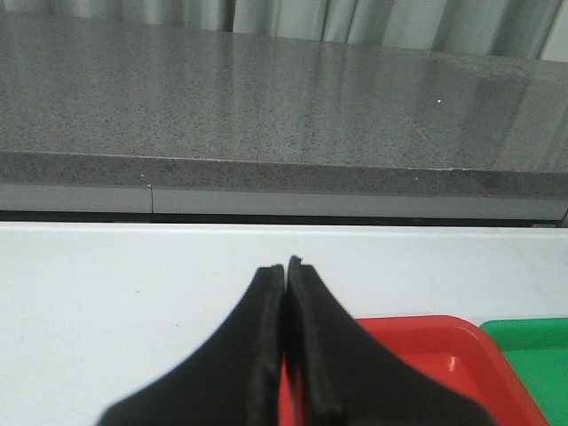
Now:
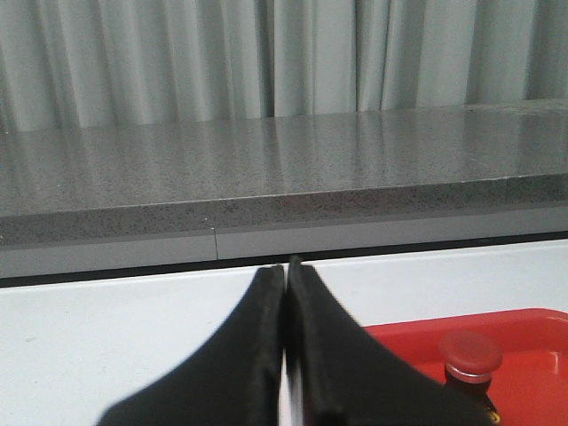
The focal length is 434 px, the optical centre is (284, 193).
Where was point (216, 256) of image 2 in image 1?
[149, 210]
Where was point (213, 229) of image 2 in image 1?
[149, 186]
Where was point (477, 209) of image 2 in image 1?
[417, 195]
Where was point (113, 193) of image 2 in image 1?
[37, 130]
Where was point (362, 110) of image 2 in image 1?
[327, 40]
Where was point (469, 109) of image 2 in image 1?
[433, 59]
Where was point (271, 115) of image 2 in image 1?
[229, 29]
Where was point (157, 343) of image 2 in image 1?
[80, 312]
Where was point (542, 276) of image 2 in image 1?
[460, 268]
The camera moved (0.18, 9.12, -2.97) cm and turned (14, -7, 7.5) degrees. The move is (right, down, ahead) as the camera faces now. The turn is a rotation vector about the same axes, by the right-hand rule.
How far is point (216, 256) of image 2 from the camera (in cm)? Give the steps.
Match in image 1: (149, 210)
Lens distortion: small
Corrected for the turn = (149, 210) rotated by (-14, 7, -7.5) degrees = (211, 332)
Shift in y = 332 - 256 = 76 px
Pixels from centre = 332 - 193 = 139 px
Depth = (focal length × move down - pixels from centre × move ahead) / shift = (434 × 9.12 - 139 × (-2.97)) / 76 = (3958.08 - (-412.83)) / 76 = 4370.91 / 76 = 57.5 cm
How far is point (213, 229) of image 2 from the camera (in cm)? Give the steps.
Match in image 1: (149, 186)
Lens distortion: small
Corrected for the turn = (149, 186) rotated by (-14, 7, -7.5) degrees = (209, 307)
Shift in y = 307 - 229 = 78 px
Pixels from centre = 307 - 193 = 114 px
Depth = (focal length × move down - pixels from centre × move ahead) / shift = (434 × 9.12 - 114 × (-2.97)) / 78 = (3958.08 - (-338.58)) / 78 = 4296.66 / 78 = 55.1 cm
